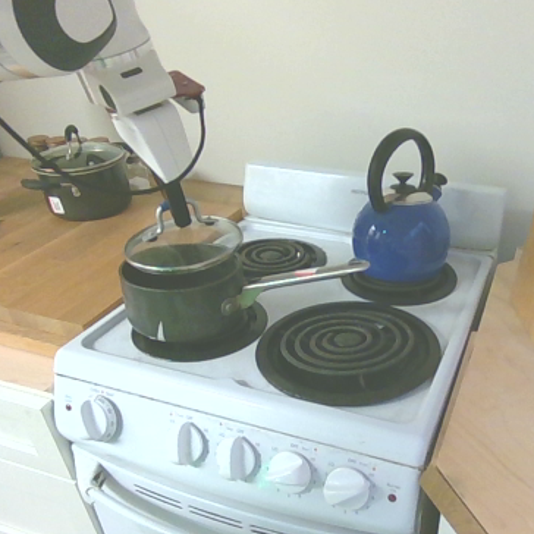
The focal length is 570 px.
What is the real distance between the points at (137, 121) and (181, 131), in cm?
4.3
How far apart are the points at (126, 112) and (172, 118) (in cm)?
4.4
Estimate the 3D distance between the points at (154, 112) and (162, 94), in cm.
1.9
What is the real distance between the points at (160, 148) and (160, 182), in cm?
10.2
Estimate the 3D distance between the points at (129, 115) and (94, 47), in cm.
7.0
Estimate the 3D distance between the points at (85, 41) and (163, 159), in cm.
12.4
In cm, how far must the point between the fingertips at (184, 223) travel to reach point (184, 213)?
2.1
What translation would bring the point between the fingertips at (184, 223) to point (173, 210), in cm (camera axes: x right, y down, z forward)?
-0.5, -1.1, -2.9
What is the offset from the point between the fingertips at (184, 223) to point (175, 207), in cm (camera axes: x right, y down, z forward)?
-0.2, -1.4, -3.1
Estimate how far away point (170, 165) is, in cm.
59.7
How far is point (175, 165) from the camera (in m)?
0.599
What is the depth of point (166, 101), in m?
0.582
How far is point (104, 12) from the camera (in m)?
0.515
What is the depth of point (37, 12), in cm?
46.2
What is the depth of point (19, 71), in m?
0.508
